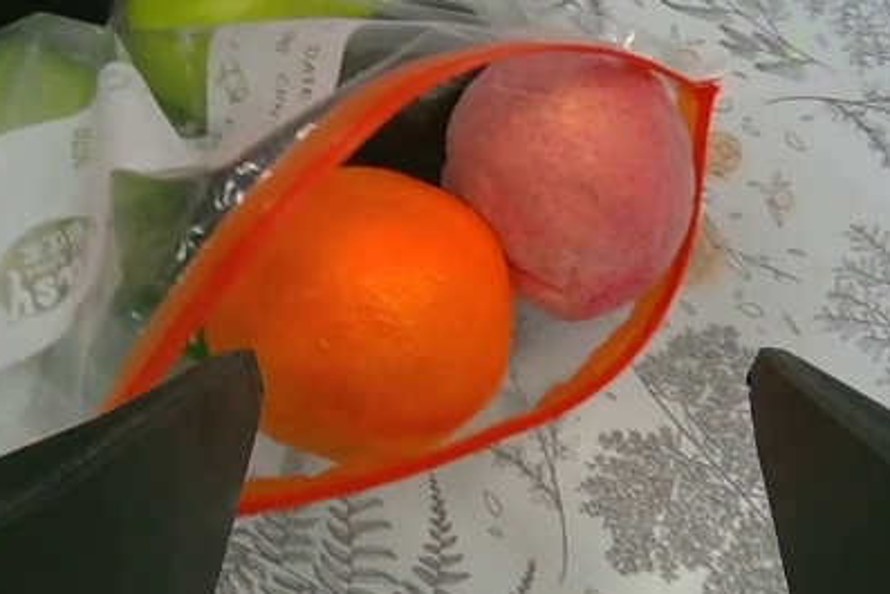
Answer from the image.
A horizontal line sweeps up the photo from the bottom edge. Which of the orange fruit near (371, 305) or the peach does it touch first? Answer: the orange fruit
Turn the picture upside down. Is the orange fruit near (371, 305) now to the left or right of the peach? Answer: right
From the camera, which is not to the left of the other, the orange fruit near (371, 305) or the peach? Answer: the peach
